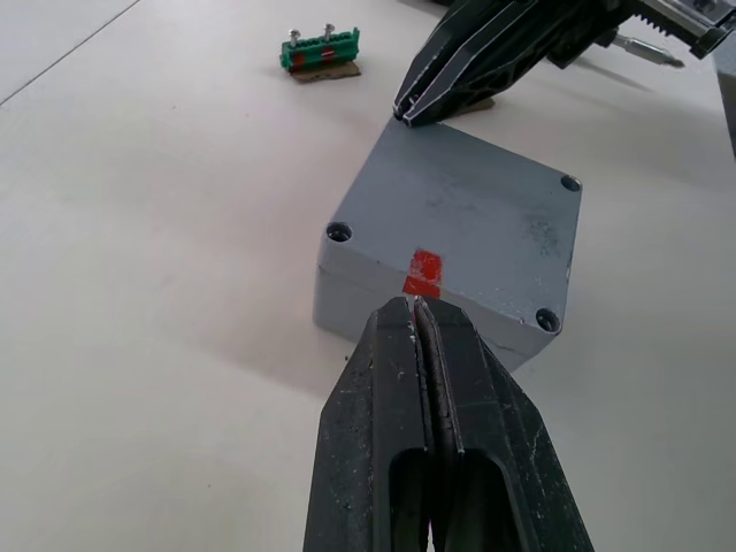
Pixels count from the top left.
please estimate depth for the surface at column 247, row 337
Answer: It's about 0.174 m away.
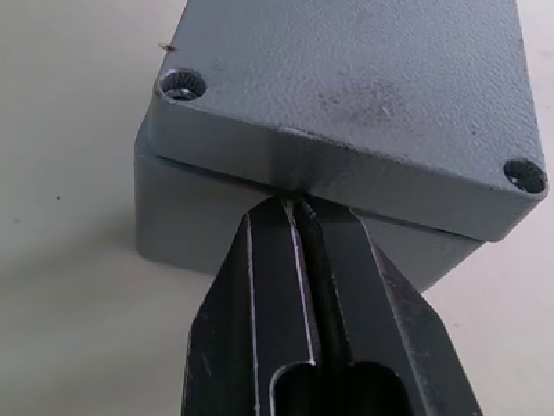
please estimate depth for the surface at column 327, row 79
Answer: It's about 0.094 m away.
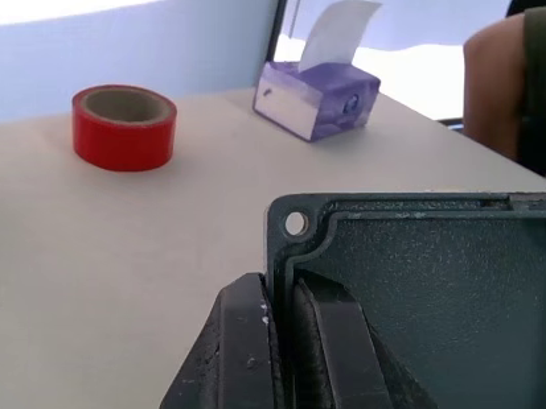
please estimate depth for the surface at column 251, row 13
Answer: It's about 0.977 m away.
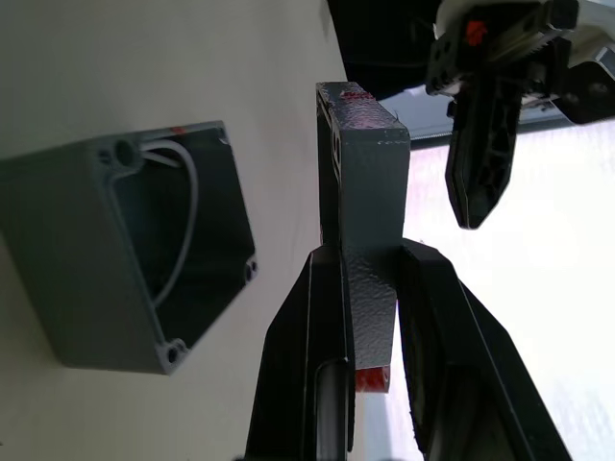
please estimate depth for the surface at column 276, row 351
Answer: It's about 0.064 m away.
